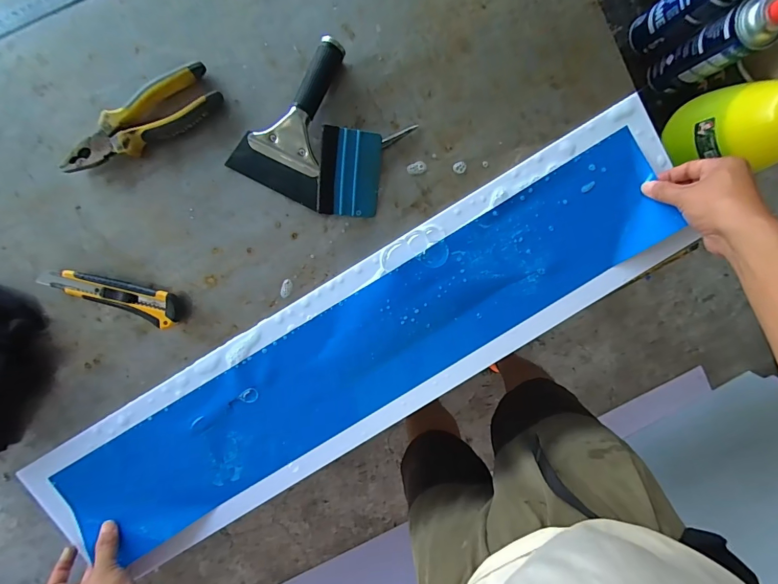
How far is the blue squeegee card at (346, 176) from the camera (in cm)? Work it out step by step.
Opposite edges: (350, 128), (350, 216)
Physical span across the line of sight ≈ 10.4 cm
Apparent span = 216 − 128 = 88 px
Focal length ≈ 390 px
Depth = focal length × physical span ÷ apparent span = 390 × 10.4 ÷ 88 = 46.1 cm
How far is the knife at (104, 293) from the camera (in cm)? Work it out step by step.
Opposite edges: (48, 272), (180, 320)
Physical span across the line of sight ≈ 16.7 cm
Apparent span = √((180 − 48)² + (320 − 272)²) = 140 px
Depth = focal length × physical span ÷ apparent span = 390 × 16.7 ÷ 140 = 46.5 cm
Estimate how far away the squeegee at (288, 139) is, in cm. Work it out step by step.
Opposite edges: (339, 43), (266, 187)
Physical span across the line of sight ≈ 18.6 cm
Apparent span = √((339 − 266)² + (187 − 43)²) = 161 px
Depth = focal length × physical span ÷ apparent span = 390 × 18.6 ÷ 161 = 45.1 cm
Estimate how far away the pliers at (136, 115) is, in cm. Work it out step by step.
Opposite edges: (68, 173), (213, 90)
Physical span across the line of sight ≈ 19.0 cm
Apparent span = √((213 − 68)² + (173 − 90)²) = 167 px
Depth = focal length × physical span ÷ apparent span = 390 × 19.0 ÷ 167 = 44.4 cm
